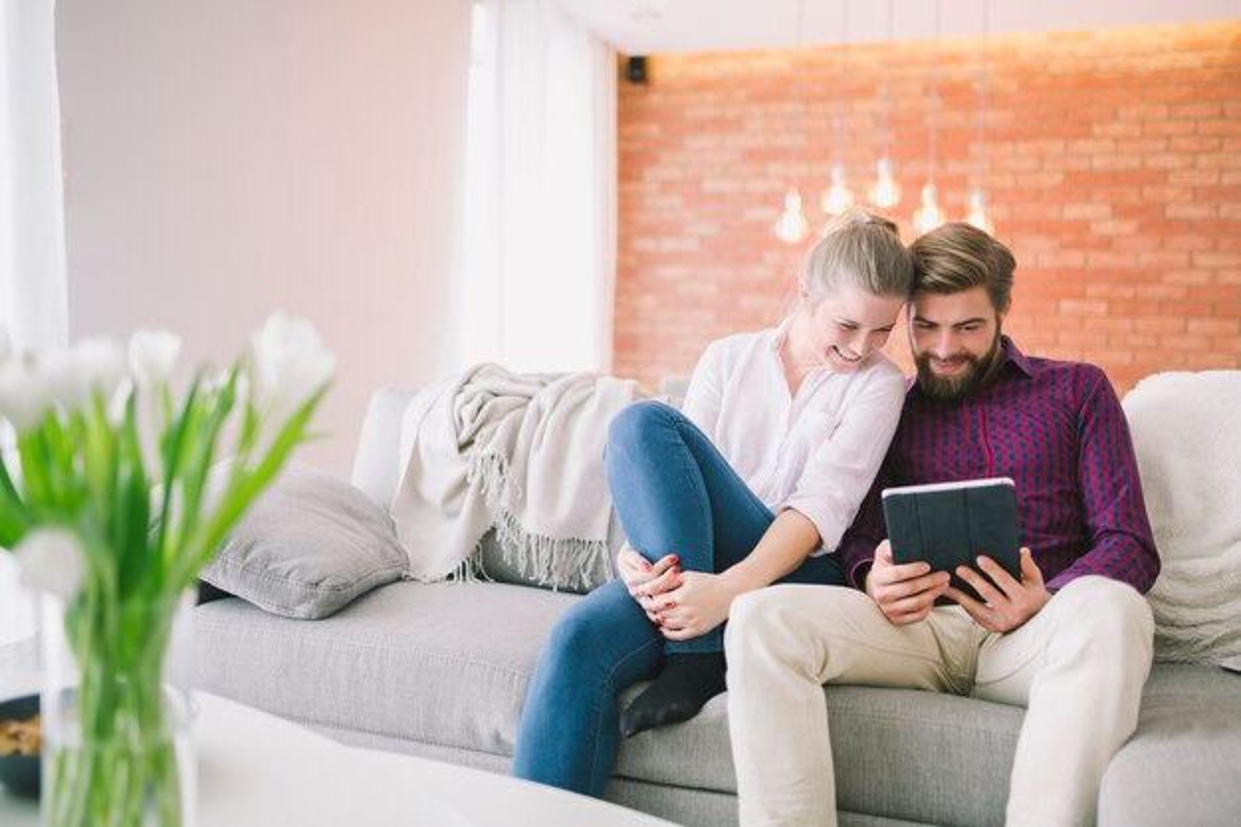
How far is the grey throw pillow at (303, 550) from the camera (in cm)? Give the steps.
Opposite edges: (358, 488), (267, 613)
True span ≈ 27.0 cm
Span in pixels = √((358 − 267)² + (613 − 488)²) = 155 px
Focal length ≈ 1200 px
Distance = focal length × true span ÷ span in pixels = 1200 × 27.0 ÷ 155 = 209.0 cm
